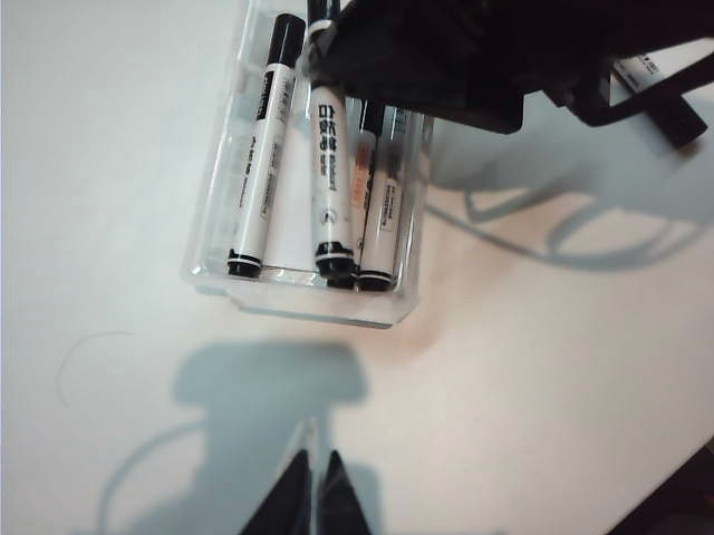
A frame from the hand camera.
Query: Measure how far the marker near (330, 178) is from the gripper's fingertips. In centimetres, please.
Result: 14.5 cm
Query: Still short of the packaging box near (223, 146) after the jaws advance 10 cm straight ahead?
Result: yes
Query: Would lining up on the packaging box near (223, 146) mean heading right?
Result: no
